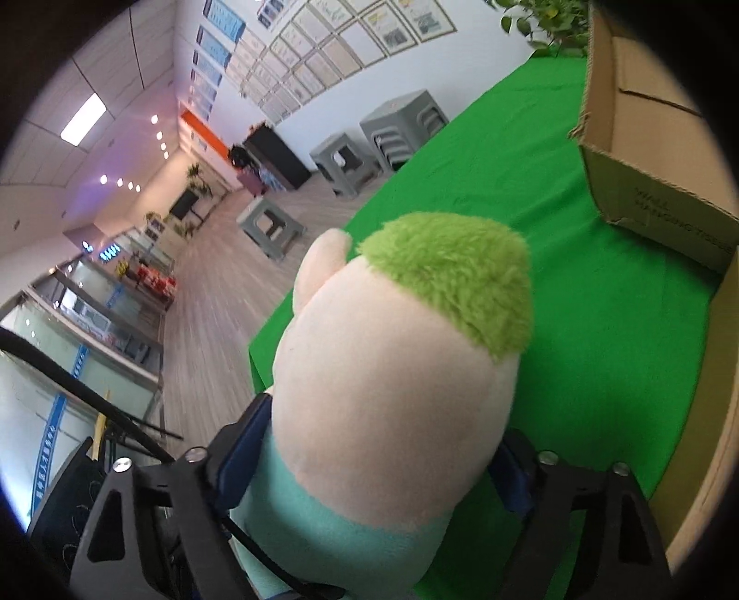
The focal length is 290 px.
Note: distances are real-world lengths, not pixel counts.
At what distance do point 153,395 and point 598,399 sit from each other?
3.79 meters

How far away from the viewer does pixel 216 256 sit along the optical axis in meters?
3.70

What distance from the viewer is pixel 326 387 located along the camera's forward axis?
0.244ft

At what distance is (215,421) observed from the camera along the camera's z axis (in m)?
1.64

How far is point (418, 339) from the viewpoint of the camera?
7.2cm

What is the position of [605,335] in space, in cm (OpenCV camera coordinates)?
(13.2, 1.0, 11.9)

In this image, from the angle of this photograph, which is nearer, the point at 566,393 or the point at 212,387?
the point at 566,393

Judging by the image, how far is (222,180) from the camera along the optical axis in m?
5.34

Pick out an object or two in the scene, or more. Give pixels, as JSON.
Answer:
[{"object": "open cardboard box", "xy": [646, 153]}]

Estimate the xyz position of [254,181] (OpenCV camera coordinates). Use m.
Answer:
(-1.896, -2.202, 3.899)

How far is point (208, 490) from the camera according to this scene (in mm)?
63

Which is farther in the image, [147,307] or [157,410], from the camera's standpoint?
[147,307]

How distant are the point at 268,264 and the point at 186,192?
4.81 meters

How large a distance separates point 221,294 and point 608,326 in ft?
10.35

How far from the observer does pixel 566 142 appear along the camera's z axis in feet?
0.68

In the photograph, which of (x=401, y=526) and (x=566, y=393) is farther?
(x=566, y=393)

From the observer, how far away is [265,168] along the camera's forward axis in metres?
3.10

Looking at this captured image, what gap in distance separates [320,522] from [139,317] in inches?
196.72
